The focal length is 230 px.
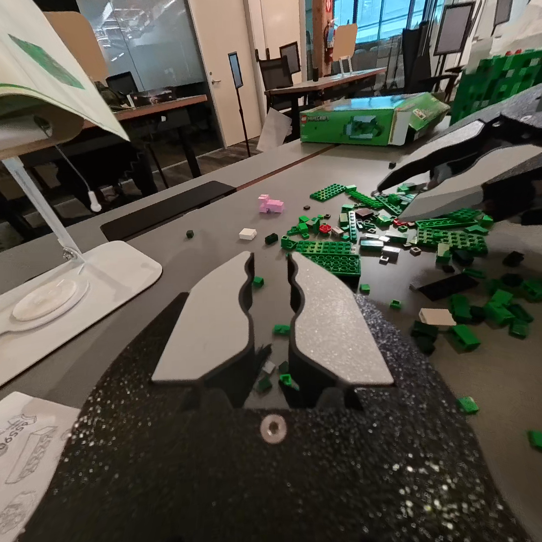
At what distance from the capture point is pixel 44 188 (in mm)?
2861

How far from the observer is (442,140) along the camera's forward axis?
0.210 meters

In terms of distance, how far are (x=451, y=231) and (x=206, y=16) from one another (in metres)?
4.560

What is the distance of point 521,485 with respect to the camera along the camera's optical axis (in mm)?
113

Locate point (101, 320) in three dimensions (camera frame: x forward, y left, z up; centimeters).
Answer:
(24.1, 18.0, -5.3)

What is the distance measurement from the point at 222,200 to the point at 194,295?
387mm

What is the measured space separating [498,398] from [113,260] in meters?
0.420

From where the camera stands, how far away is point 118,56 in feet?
8.831

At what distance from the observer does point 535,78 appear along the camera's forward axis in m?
0.329

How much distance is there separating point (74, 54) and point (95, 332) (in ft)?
5.078

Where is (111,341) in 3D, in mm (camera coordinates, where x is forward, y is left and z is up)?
(219, 153, -68)

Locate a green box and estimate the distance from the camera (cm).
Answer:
[360, 123], 55.8 cm

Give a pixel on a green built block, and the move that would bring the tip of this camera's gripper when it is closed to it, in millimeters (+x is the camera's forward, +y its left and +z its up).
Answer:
(498, 82), offset (184, -328, 263)

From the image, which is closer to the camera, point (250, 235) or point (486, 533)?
point (486, 533)

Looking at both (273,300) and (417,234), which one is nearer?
(273,300)

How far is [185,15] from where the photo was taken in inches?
116.35

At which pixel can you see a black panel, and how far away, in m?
(164, 208), 0.451 m

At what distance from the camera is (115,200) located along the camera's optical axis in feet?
6.218

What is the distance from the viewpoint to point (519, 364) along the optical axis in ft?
0.507

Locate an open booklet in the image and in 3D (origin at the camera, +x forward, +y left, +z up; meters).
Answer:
(44,73), at (0.206, 0.205, 0.179)

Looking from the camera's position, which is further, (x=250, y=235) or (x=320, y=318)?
(x=250, y=235)
